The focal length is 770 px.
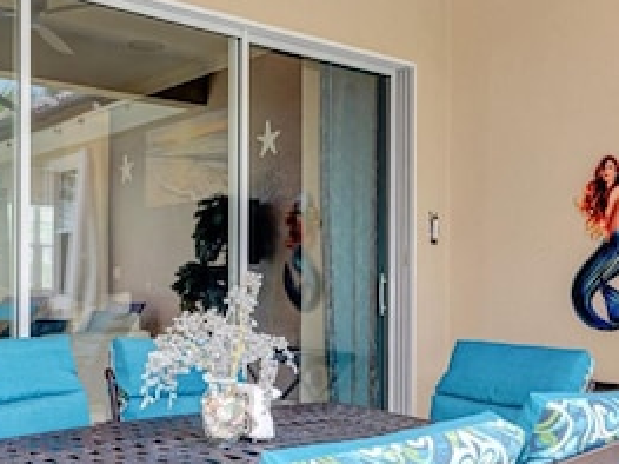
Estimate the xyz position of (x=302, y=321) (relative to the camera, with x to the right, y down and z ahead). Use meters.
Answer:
(-0.05, 0.54, 4.59)

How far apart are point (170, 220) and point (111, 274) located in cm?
48

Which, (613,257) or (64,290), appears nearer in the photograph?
(64,290)

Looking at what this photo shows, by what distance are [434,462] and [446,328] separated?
3904mm

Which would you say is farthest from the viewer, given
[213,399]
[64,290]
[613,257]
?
[613,257]

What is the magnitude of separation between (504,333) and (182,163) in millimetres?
2215

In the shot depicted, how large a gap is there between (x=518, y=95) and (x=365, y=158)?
39.0 inches

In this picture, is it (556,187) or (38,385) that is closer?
(38,385)

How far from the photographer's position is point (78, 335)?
3613mm

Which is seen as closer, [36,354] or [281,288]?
[36,354]

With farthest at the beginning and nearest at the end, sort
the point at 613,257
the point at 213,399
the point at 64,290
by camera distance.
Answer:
the point at 613,257 → the point at 64,290 → the point at 213,399

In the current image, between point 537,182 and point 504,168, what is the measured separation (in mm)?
248

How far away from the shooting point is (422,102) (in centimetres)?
507

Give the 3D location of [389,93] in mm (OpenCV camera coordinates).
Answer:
(505, -885, 5081)

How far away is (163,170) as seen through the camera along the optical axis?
4.12 m

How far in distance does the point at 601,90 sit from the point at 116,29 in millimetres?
2646

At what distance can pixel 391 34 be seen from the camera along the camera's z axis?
4908mm

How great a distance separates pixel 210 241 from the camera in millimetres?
4155

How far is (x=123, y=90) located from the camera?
390 centimetres

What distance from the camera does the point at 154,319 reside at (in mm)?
3933

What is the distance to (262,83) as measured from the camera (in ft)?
14.4

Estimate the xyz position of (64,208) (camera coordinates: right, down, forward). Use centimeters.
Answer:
(-115, -11, 357)

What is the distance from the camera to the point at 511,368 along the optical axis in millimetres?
2682
